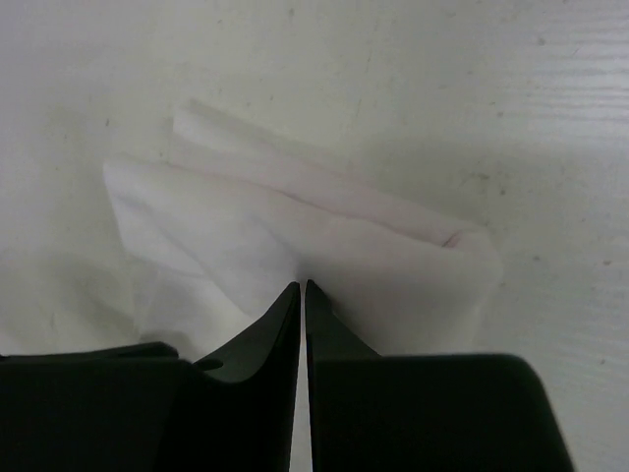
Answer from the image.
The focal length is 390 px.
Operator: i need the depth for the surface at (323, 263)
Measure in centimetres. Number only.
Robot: 15
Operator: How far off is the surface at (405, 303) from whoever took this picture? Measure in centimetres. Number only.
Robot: 15
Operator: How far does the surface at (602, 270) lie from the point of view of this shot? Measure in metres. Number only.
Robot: 0.12
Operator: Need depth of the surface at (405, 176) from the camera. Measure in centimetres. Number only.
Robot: 15
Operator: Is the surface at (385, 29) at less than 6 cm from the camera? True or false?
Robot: false
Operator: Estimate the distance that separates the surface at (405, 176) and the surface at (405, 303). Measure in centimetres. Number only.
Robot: 5
